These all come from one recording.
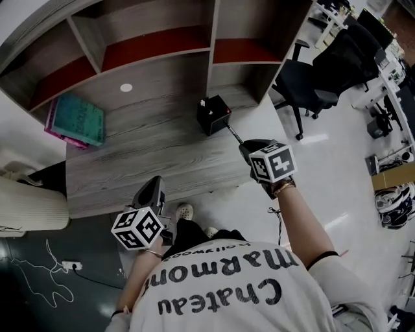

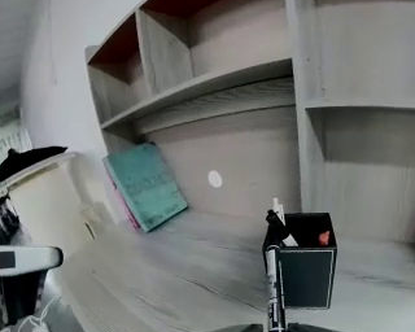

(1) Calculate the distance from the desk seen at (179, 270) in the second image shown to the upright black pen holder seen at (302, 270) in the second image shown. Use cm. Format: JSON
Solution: {"value_cm": 27.4}
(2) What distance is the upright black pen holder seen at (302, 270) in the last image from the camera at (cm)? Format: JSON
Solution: {"value_cm": 18.4}
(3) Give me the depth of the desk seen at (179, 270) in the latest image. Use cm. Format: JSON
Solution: {"value_cm": 37.6}
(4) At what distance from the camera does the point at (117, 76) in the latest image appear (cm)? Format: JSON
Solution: {"value_cm": 69.3}
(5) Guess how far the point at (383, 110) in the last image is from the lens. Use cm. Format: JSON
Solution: {"value_cm": 25.4}
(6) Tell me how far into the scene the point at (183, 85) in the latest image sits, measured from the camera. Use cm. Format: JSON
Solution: {"value_cm": 37.1}
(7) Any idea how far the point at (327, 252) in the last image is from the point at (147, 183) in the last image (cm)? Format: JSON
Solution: {"value_cm": 56.8}
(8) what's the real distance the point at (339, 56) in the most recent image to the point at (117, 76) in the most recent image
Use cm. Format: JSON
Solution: {"value_cm": 65.9}
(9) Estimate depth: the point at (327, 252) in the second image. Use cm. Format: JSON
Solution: {"value_cm": 16.6}
